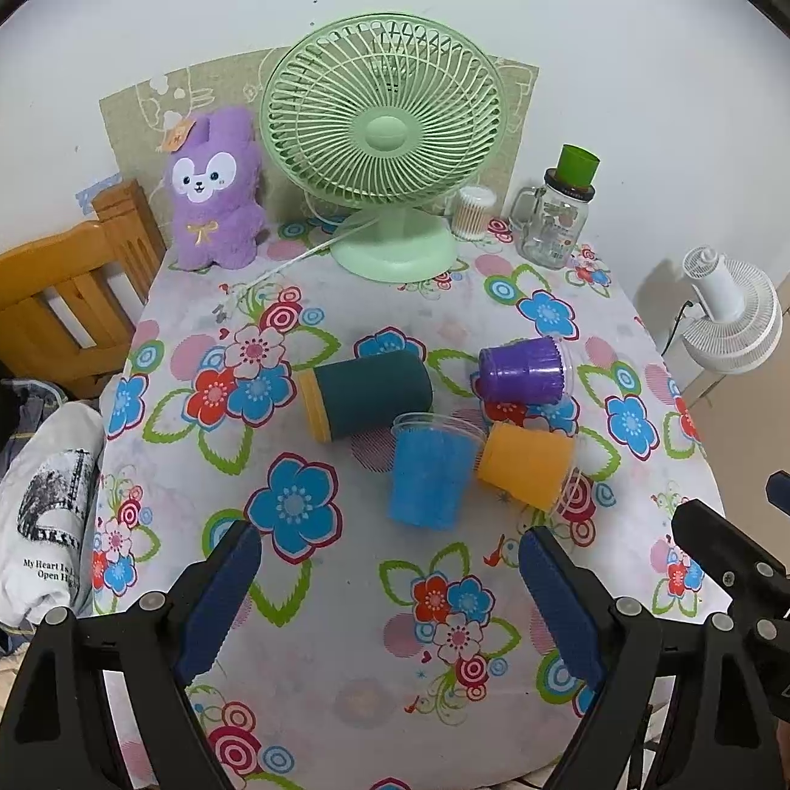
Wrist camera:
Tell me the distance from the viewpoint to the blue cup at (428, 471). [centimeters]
Roughly 27.5 centimeters
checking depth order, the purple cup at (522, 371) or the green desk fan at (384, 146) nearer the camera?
The green desk fan
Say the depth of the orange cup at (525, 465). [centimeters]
Roughly 28.7 centimeters
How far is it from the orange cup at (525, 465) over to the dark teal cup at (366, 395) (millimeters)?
Roughly 145 millimeters
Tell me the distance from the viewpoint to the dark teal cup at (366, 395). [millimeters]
Roughly 313 millimeters
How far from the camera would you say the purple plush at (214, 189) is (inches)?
Roughly 14.2 inches
